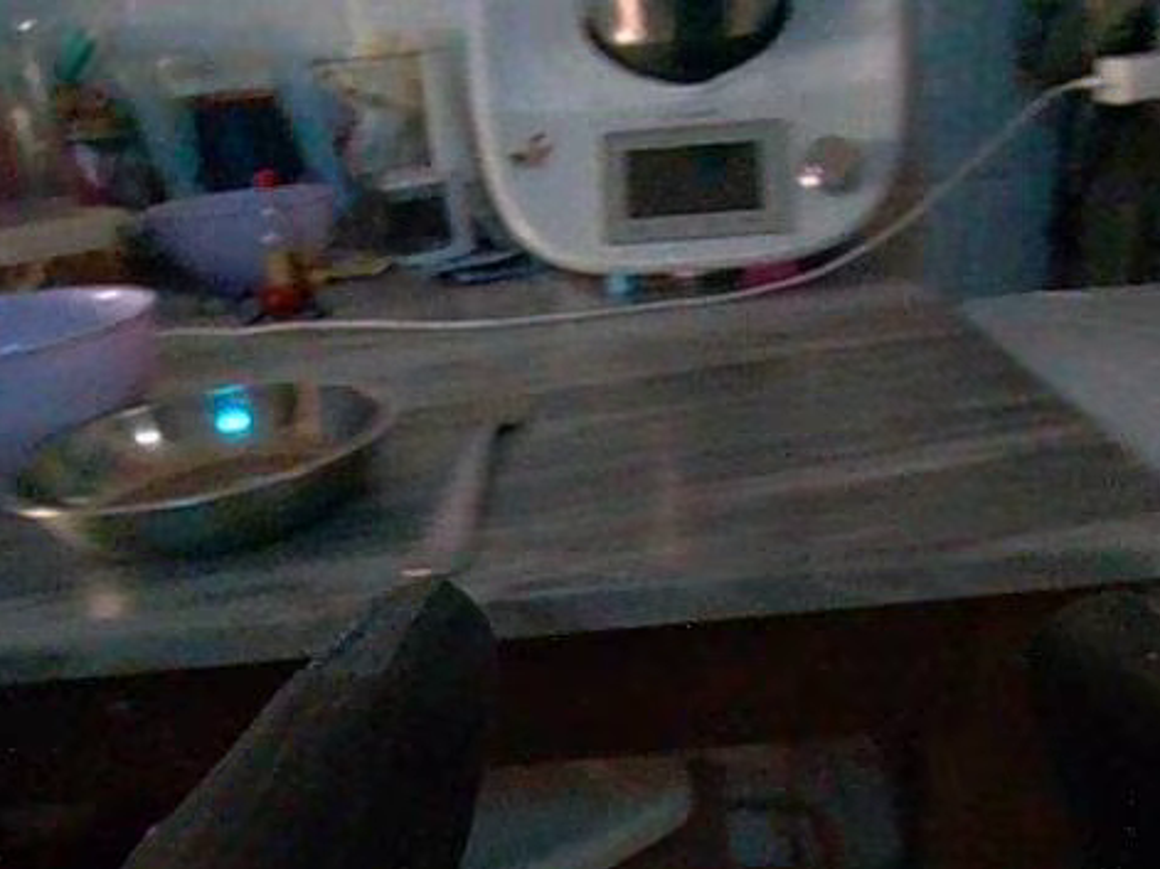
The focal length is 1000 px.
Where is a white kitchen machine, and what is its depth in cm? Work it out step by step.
Position in the image: (688, 121)
Opposite edges: (476, 139), (905, 139)
Apparent span = 905 - 476 = 429 px
Actual span: about 28.3 cm
Depth = focal length * actual span / apparent span = 1000 * 28.3 / 429 = 66.0 cm
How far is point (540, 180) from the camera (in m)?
0.66
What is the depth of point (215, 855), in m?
0.06
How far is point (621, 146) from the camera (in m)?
0.66
